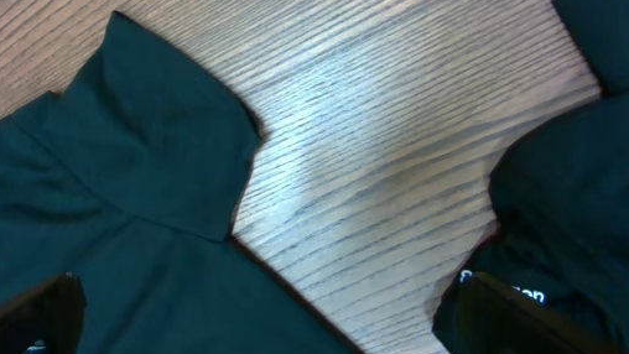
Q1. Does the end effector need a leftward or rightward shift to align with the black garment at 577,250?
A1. right

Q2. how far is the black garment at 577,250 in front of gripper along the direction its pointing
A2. ~11cm

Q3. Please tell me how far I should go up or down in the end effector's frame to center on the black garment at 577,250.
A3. down: 8cm

